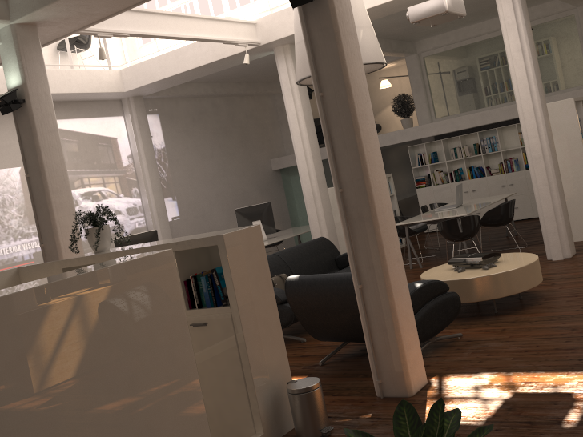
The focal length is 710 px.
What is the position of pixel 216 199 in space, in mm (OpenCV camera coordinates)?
(-2073, -528, 19776)

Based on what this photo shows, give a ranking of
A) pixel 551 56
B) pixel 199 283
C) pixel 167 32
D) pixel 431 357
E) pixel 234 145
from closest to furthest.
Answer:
pixel 199 283
pixel 431 357
pixel 167 32
pixel 551 56
pixel 234 145

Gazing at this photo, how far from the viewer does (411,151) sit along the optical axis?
19846 millimetres

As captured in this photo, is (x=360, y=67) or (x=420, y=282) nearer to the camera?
(x=360, y=67)

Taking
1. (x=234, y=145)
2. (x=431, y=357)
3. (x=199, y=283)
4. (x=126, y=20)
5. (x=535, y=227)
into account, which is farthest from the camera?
(x=234, y=145)

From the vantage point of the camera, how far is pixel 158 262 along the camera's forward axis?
5603 mm

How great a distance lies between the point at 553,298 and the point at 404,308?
3.49 m

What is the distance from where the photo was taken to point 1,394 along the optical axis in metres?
4.44

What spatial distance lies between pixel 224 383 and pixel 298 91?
9.06 meters

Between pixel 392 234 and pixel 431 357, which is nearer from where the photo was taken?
pixel 392 234

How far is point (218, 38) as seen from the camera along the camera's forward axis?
42.3ft

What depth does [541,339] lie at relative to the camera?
25.4 ft

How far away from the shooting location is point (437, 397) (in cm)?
667

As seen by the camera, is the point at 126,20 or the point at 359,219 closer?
the point at 359,219

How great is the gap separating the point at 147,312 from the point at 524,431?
303 cm

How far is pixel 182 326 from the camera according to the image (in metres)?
5.72

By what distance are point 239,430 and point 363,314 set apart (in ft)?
5.19

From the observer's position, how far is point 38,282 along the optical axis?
16.4ft

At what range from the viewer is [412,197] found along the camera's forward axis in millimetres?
24772

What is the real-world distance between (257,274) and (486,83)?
46.2 ft

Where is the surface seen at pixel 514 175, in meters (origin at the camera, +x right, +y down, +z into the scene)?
(5.77, -1.11, 18.15)

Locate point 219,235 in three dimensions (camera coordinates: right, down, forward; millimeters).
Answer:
(-634, 149, 6267)

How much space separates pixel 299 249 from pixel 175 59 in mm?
5670
